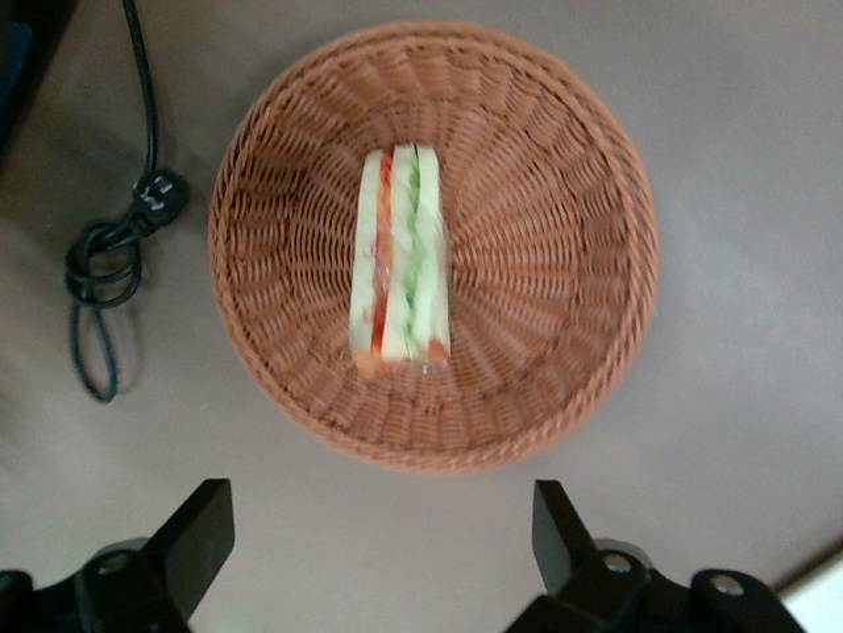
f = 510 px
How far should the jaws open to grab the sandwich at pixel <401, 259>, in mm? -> 55 millimetres
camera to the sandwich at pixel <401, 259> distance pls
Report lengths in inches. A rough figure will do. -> 12 inches
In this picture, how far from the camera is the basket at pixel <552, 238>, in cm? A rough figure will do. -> 35 centimetres
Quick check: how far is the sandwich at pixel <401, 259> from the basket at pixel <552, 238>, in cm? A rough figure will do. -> 12 centimetres
